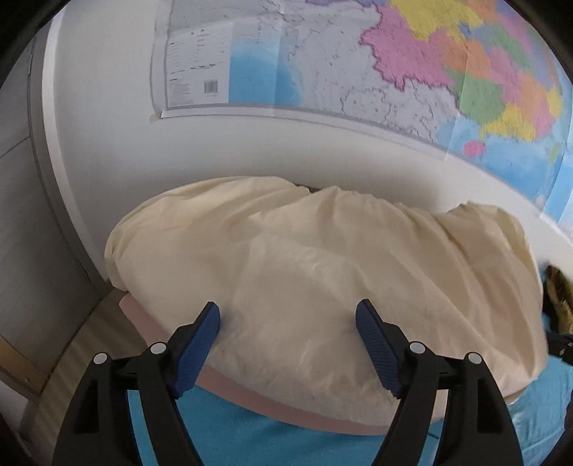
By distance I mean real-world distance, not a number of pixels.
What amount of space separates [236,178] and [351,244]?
6.54 inches

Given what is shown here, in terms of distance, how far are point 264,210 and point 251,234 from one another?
4.1cm

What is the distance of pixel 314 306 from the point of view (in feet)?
0.407

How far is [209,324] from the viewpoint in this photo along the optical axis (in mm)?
100

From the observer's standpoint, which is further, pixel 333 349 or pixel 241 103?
pixel 241 103

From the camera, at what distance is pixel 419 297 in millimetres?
121

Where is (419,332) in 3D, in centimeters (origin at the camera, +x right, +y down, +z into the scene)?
(7.7, 5.3, 10.5)

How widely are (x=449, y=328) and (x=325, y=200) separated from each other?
0.165m

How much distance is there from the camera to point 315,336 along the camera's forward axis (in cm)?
11.1

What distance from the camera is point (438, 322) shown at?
105mm

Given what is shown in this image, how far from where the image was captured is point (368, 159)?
27.3cm

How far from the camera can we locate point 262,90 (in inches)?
9.76

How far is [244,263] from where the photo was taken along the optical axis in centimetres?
14.5

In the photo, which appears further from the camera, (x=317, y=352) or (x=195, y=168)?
(x=195, y=168)

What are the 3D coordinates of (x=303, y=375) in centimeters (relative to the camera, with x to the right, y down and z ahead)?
(0.7, 6.8, 9.8)

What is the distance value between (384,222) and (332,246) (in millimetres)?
65

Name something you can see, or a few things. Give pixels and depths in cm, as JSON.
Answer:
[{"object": "large cream garment", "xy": [322, 272], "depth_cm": 14.0}, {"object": "colourful wall map", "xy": [412, 72], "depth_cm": 17.6}]

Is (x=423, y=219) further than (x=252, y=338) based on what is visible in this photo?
Yes
